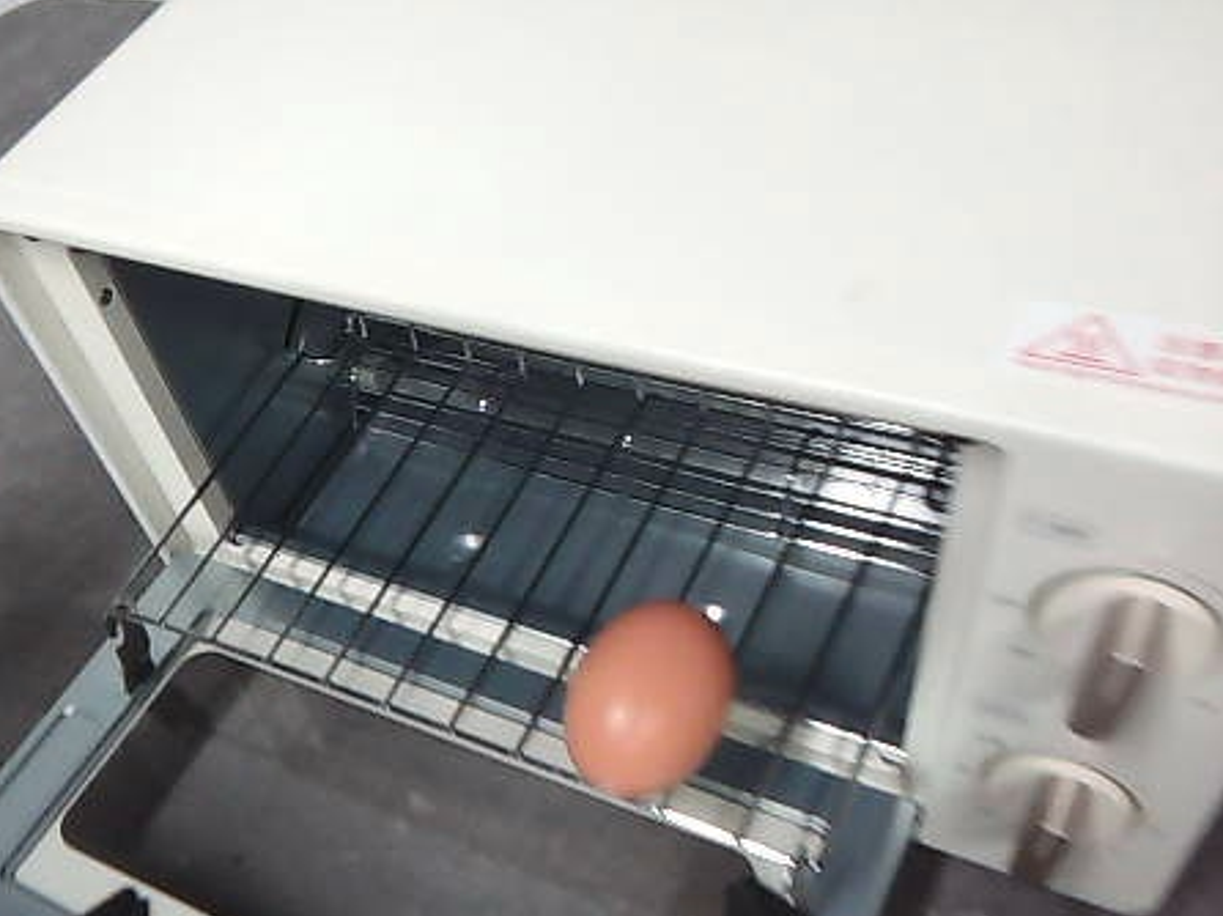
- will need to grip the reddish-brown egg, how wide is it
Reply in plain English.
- Just about 48 mm.
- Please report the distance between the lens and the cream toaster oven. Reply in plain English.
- Roughly 304 mm.
